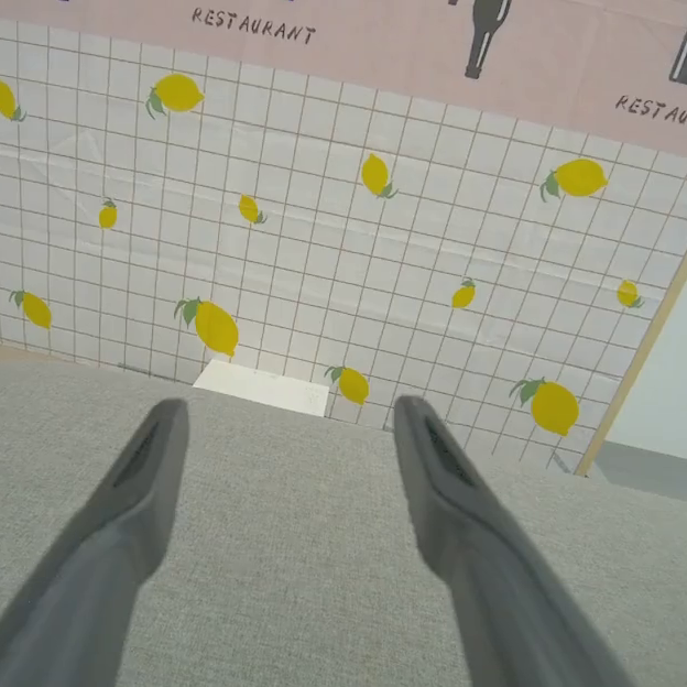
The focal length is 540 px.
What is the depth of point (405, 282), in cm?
87.4
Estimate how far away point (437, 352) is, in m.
0.914
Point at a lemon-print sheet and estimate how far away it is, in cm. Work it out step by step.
Pixel: (371, 240)
Endpoints: (254, 366), (314, 75)
Size in the image = sqrt((314 - 254)^2 + (366 - 75)^2) = 297 px
Actual size: about 47.3 cm
Distance from the camera = focal length * actual size / size in the image = 540 * 47.3 / 297 = 86.0 cm
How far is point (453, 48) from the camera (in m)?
0.731
